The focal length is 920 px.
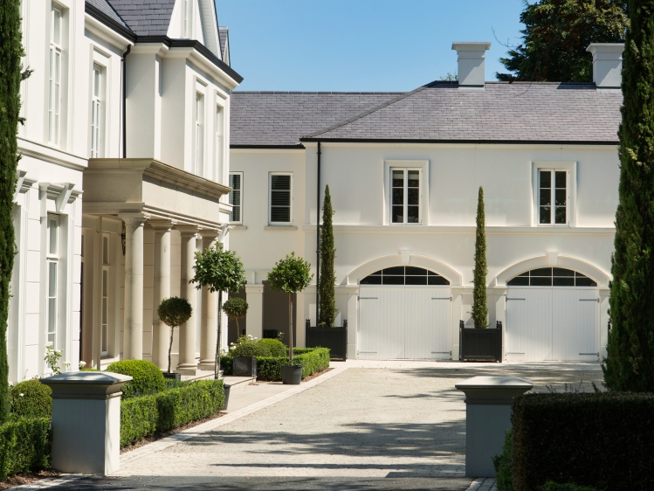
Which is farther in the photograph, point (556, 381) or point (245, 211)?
point (245, 211)

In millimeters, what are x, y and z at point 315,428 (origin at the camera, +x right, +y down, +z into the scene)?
(-169, 2750, 13858)

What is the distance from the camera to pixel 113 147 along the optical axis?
1868 cm

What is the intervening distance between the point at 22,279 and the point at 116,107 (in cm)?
620

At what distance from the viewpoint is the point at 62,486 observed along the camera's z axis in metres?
8.88

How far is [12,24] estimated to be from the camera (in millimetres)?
10569

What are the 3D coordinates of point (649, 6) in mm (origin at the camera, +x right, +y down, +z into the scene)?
(4088, -3031, 11564)

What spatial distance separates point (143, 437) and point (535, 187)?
753 inches

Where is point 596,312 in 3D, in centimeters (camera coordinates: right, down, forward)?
(827, 205, 2794)

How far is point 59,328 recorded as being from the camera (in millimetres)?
14950

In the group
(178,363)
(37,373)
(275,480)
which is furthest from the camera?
(178,363)

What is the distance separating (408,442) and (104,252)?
11.0m

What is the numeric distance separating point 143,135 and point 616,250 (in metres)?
11.1

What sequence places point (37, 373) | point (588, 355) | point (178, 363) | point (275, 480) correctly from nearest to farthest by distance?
point (275, 480)
point (37, 373)
point (178, 363)
point (588, 355)

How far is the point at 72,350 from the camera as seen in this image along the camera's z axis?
49.4 ft

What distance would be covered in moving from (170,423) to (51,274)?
3.66 m

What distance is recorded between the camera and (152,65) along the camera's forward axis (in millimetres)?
19387

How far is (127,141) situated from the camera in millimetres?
19350

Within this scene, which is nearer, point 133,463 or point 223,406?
point 133,463

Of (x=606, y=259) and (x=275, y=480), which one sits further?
(x=606, y=259)

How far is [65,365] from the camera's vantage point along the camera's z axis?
14.4 metres

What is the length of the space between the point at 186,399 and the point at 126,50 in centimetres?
868

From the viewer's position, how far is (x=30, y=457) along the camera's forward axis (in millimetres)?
9218
